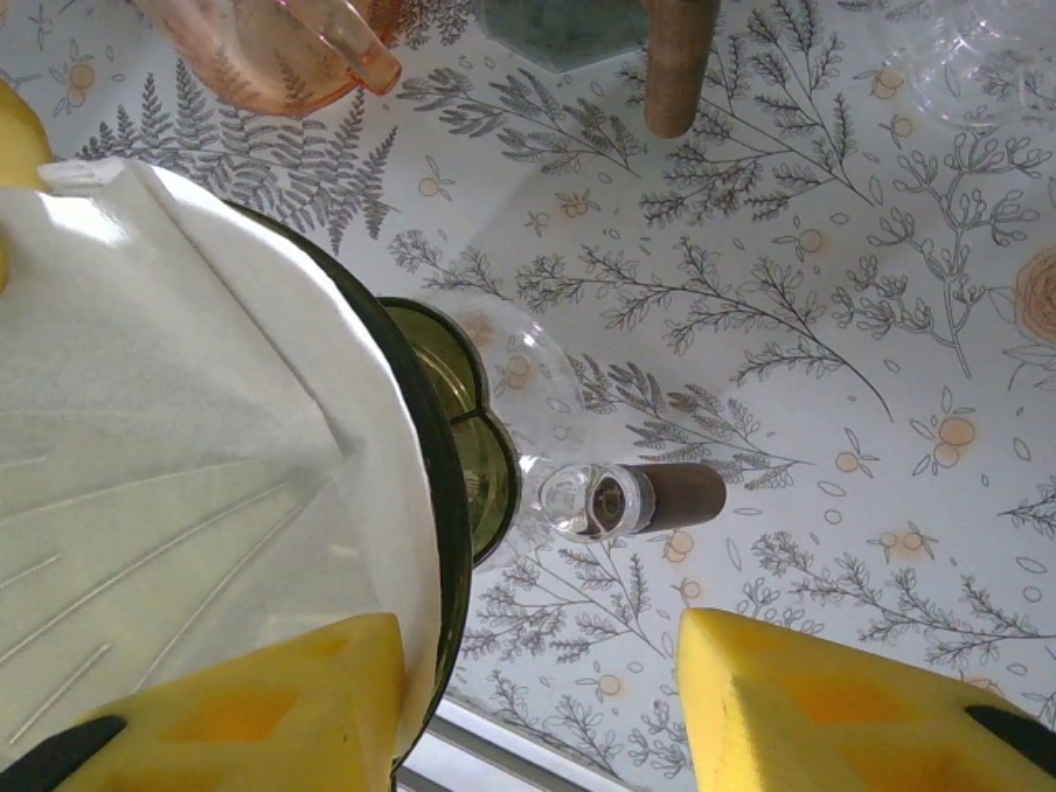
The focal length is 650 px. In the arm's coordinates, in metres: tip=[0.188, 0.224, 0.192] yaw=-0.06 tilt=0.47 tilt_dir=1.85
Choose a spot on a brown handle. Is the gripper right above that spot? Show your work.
Brown handle: pixel (660, 494)
Going straight down, the gripper lands at: (584, 533)
Error right in the picture ≈ 0.021 m
Error up in the picture ≈ 0.006 m
Picture right, in the arm's axes = (cos(yaw), sin(yaw)) = (cos(-0.06), sin(-0.06)) = (0.998, -0.060)
Picture up, in the arm's axes = (-sin(yaw), cos(yaw)) = (0.060, 0.998)
Move = error right × picture right + error up × picture up = 0.021 × (0.998, -0.060) + 0.006 × (0.060, 0.998) = (0.021, 0.005) m
Target = tip + move = (0.188, 0.224) + (0.021, 0.005) = (0.209, 0.229) m
Length of the move = √(0.021² + 0.005²) = 0.022 m
Lined up (within 0.02 m)? 0.022 ≥ 0.02, so no
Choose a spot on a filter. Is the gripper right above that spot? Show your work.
Filter: pixel (164, 429)
Going straight down, the gripper lands at: (584, 533)
Error right in the picture ≈ -0.073 m
Error up in the picture ≈ 0.030 m
Picture right, in the arm's axes = (cos(yaw), sin(yaw)) = (cos(-0.06), sin(-0.06)) = (0.998, -0.060)
Picture up, in the arm's axes = (-sin(yaw), cos(yaw)) = (0.060, 0.998)
Move = error right × picture right + error up × picture up = -0.073 × (0.998, -0.060) + 0.030 × (0.060, 0.998) = (-0.071, 0.034) m
Target = tip + move = (0.188, 0.224) + (-0.071, 0.034) = (0.117, 0.258) m
Length of the move = √((-0.071)² + 0.034²) = 0.079 m
Lined up (within 0.02 m)? 0.079 ≥ 0.02, so no
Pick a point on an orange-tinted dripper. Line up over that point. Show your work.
Orange-tinted dripper: pixel (279, 48)
Going straight down, the gripper lands at: (584, 533)
Error right in the picture ≈ -0.142 m
Error up in the picture ≈ 0.193 m
Picture right, in the arm's axes = (cos(yaw), sin(yaw)) = (cos(-0.06), sin(-0.06)) = (0.998, -0.060)
Picture up, in the arm's axes = (-sin(yaw), cos(yaw)) = (0.060, 0.998)
Move = error right × picture right + error up × picture up = -0.142 × (0.998, -0.060) + 0.193 × (0.060, 0.998) = (-0.130, 0.201) m
Target = tip + move = (0.188, 0.224) + (-0.130, 0.201) = (0.058, 0.425) m
Length of the move = √((-0.130)² + 0.201²) = 0.239 m
Lined up to begin with (within 0.02 m)? 0.239 ≥ 0.02, so no
